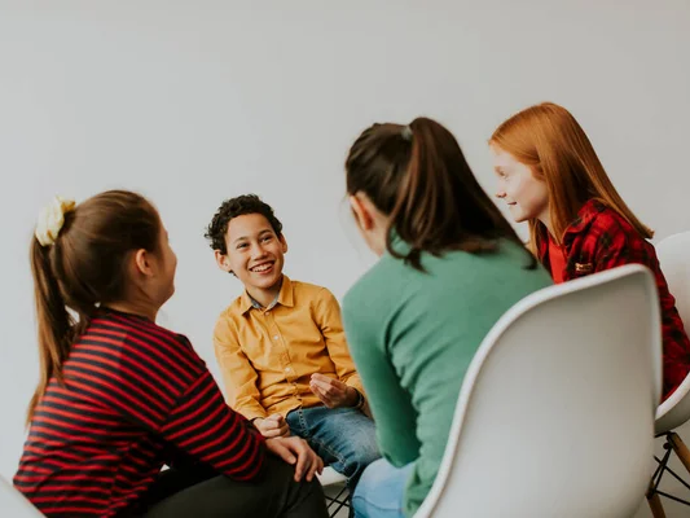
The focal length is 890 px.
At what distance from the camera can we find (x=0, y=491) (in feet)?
3.81

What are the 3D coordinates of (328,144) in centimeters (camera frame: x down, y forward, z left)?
(-42, 328, 6)

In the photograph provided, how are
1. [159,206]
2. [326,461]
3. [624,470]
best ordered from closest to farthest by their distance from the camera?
[624,470] < [326,461] < [159,206]

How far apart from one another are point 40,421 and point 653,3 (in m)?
3.31

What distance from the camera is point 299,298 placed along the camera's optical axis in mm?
2415

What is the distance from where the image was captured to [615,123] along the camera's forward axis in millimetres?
3808

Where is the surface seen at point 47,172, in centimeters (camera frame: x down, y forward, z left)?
(-28, 290, 97)

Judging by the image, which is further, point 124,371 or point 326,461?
point 326,461

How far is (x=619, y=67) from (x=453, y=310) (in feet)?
9.38

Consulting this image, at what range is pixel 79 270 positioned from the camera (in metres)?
1.55

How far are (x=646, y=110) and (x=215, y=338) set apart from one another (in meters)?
2.35

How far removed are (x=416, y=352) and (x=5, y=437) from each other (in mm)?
2053

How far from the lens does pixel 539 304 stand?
1119 mm

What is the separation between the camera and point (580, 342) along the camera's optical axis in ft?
3.87

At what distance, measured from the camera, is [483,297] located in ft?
4.22

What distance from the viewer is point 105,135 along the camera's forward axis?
2.96 metres

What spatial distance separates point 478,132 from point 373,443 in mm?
1823

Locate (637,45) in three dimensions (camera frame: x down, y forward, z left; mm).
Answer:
(-913, 3833, -1254)

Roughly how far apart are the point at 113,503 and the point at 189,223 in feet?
5.64

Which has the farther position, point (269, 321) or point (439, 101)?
point (439, 101)

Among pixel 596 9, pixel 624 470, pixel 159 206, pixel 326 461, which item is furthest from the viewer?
pixel 596 9

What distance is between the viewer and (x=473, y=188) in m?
1.42

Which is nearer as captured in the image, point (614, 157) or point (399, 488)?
point (399, 488)
